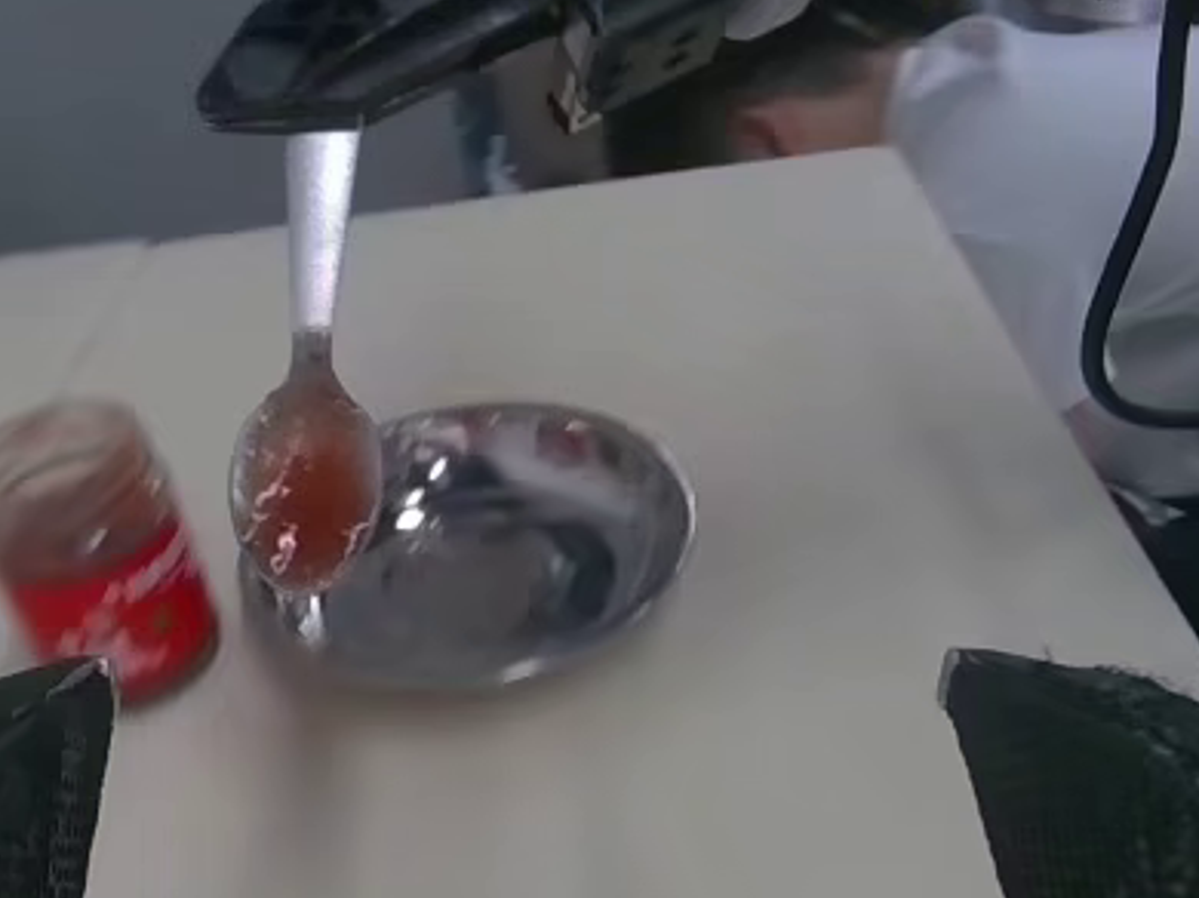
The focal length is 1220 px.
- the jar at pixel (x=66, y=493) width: 5 cm
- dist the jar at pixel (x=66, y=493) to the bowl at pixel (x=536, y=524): 15 cm
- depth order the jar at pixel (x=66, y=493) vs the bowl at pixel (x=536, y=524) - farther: the bowl
